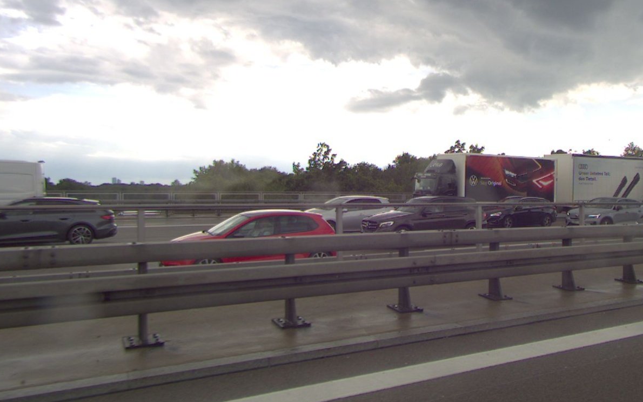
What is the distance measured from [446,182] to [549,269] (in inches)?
801

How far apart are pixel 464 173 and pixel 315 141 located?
35.5 meters

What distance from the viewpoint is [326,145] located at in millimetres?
63306

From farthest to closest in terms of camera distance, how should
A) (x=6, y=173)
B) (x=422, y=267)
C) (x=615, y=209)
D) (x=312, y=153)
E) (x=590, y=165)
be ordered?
1. (x=312, y=153)
2. (x=590, y=165)
3. (x=615, y=209)
4. (x=6, y=173)
5. (x=422, y=267)

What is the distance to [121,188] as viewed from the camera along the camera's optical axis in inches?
1151

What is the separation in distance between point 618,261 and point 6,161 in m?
19.7

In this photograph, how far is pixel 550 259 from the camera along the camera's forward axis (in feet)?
21.0

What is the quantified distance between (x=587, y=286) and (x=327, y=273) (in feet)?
12.4

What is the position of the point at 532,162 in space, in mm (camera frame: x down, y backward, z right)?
(-2164, -30440, 12646)

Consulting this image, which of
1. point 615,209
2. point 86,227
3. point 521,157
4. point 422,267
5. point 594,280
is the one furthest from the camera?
point 521,157

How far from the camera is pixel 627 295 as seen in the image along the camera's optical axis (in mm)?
6334

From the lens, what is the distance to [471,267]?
5.92 m

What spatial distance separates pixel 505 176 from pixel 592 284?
24.1m

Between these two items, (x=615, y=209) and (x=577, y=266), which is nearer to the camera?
(x=577, y=266)

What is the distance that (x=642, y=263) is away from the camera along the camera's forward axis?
26.8 feet

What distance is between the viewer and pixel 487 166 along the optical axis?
2909cm

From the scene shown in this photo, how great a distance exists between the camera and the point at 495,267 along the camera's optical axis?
604 cm

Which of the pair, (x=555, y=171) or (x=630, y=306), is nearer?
(x=630, y=306)

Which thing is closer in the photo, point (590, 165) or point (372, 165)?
point (590, 165)

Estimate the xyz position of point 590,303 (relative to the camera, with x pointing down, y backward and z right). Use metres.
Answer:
(1.19, -6.08, 3.23)

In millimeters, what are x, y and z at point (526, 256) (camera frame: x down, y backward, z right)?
(664, -6300, 2525)

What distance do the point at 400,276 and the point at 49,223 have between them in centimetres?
1443

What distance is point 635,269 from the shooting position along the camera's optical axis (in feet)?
25.9
